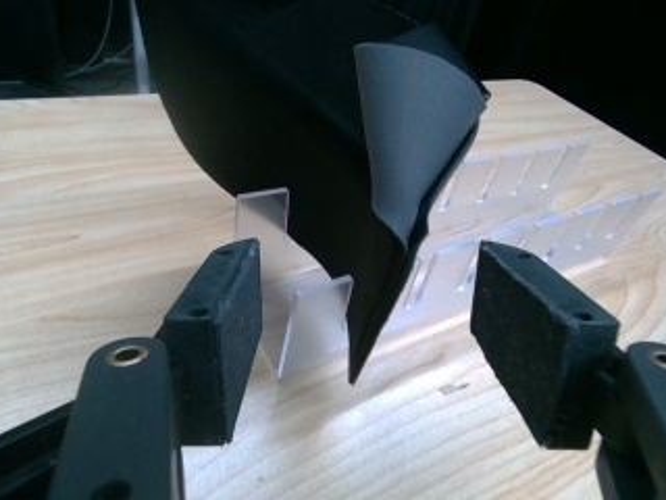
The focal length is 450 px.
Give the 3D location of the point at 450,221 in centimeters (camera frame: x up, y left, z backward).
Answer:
(2.4, -10.1, -39.1)

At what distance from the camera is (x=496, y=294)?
0.313ft

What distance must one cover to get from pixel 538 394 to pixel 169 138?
0.443 meters

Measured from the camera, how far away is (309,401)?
10.36 inches

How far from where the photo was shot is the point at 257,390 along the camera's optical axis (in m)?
0.262

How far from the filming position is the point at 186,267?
12.94 inches

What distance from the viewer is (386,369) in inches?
11.28

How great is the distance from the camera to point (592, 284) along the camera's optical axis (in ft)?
1.289

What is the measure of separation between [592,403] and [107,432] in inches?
2.90

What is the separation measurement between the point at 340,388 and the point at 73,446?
0.231 meters

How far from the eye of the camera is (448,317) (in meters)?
0.326

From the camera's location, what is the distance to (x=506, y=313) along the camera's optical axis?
0.299 ft

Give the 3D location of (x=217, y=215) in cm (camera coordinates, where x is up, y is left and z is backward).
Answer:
(2.8, 9.6, -37.3)
